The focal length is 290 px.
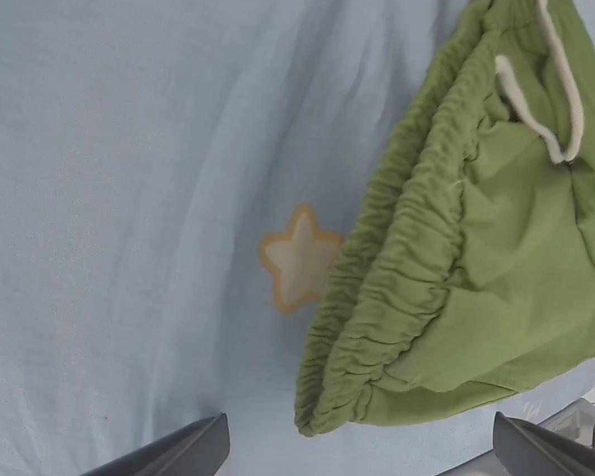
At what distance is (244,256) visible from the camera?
0.10 metres

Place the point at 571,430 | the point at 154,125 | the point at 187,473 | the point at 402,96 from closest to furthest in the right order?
1. the point at 187,473
2. the point at 154,125
3. the point at 402,96
4. the point at 571,430

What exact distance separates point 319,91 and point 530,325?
144mm

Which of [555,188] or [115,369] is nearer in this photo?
[115,369]

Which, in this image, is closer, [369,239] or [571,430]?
[369,239]

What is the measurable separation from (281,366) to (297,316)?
21mm

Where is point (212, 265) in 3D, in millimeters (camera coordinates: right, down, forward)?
(-27, 8, 94)

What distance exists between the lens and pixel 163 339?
9.0 centimetres

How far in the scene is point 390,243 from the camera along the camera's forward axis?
0.08 meters

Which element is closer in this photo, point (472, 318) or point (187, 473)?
point (187, 473)

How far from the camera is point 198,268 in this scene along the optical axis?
93mm

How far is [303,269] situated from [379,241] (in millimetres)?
34

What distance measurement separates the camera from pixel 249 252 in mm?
99

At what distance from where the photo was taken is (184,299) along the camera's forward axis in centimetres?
9.2

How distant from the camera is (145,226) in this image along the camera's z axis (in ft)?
0.28

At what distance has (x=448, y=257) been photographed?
8.5 cm

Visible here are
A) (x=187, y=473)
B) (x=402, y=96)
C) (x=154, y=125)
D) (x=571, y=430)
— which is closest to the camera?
(x=187, y=473)

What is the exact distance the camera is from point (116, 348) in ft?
0.28

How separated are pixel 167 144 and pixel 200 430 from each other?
0.09 m

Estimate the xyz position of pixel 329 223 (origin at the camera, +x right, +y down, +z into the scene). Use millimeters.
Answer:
(12, -6, 110)

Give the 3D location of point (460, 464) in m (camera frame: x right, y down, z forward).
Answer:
(0.127, 0.186, 0.168)

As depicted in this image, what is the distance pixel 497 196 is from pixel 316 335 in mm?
93

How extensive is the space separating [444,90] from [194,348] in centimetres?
12.3
